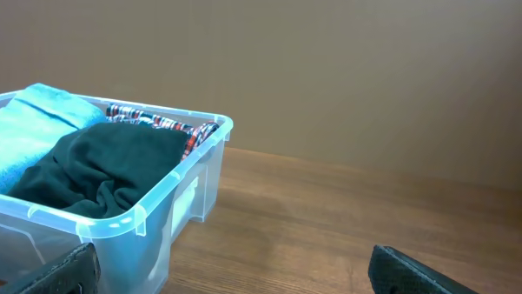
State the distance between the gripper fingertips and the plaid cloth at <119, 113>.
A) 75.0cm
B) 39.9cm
B
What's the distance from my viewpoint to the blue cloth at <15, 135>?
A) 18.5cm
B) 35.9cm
B
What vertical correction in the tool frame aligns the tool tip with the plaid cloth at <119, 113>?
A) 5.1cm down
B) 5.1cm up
A
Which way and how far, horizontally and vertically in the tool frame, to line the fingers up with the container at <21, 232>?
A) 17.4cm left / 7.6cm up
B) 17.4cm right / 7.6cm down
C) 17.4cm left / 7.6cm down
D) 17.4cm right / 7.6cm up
C
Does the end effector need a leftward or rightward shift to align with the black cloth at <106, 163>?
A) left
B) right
A
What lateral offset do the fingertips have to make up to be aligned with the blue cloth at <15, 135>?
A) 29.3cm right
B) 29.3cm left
B
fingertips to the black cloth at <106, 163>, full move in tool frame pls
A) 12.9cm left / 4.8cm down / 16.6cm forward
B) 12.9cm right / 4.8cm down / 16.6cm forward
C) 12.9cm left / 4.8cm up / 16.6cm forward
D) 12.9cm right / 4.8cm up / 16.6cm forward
A
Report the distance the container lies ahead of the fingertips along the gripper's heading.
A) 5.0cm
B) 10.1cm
B
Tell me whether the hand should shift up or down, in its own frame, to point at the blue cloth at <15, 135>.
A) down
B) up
A
